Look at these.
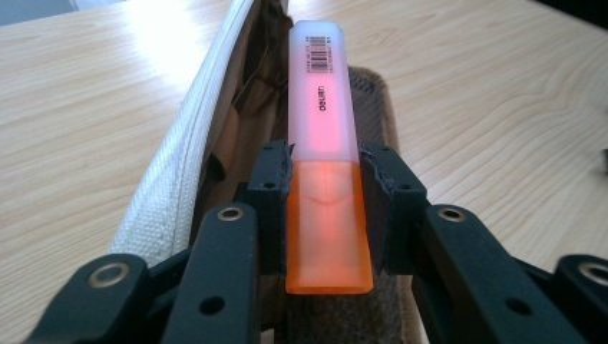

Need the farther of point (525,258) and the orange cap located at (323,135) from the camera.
Point (525,258)

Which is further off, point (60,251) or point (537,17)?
Point (537,17)

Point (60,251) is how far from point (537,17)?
~54.9 cm

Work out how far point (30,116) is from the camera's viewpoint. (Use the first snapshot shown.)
~24.7 cm

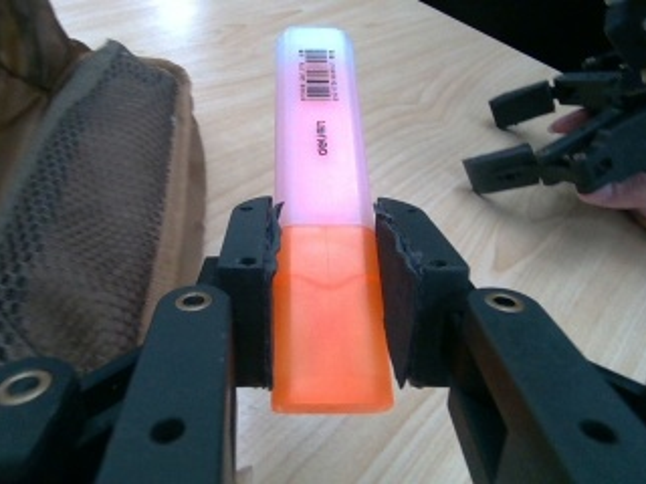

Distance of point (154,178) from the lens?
~17.9 cm

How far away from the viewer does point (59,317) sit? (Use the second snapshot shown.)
~12.5 cm

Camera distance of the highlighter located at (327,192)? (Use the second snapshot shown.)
~9.9 cm

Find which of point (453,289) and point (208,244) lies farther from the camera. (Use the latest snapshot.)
Point (208,244)

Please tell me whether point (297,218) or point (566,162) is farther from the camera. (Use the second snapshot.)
Point (566,162)

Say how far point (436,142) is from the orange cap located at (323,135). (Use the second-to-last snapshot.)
~18.3 cm

